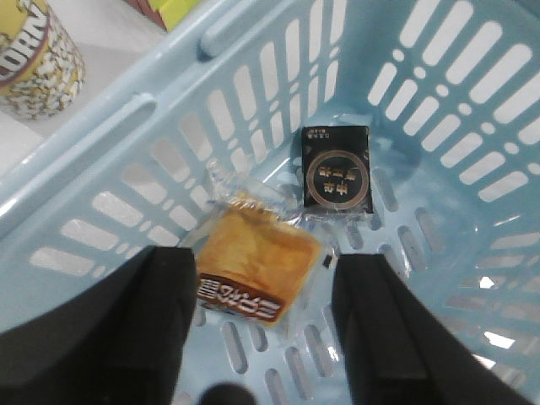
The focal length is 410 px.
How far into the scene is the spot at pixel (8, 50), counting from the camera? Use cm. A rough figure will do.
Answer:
about 28 cm
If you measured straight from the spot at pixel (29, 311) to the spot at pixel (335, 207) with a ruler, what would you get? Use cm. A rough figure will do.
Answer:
about 21 cm
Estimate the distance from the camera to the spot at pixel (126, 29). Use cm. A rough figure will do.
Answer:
about 40 cm
